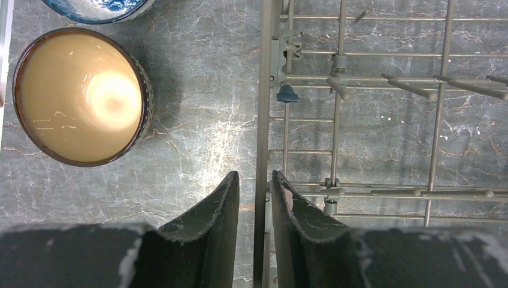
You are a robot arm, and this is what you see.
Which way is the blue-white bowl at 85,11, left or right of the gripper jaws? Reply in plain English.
I'd say left.
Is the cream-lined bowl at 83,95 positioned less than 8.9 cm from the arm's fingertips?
No
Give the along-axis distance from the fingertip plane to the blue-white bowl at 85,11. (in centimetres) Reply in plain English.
Estimated 14.9 cm.
